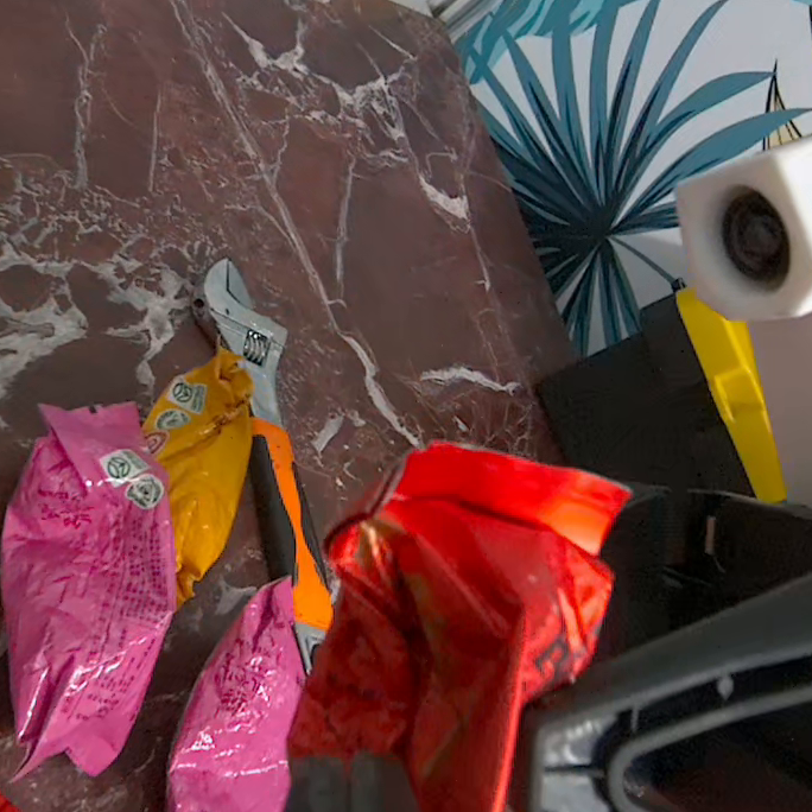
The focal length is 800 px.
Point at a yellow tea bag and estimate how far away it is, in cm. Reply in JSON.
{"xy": [198, 420], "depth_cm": 32.6}
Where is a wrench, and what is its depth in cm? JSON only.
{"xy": [230, 322], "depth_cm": 41.0}
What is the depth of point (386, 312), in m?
0.53
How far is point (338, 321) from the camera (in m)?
0.49
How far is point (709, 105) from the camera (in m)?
0.70
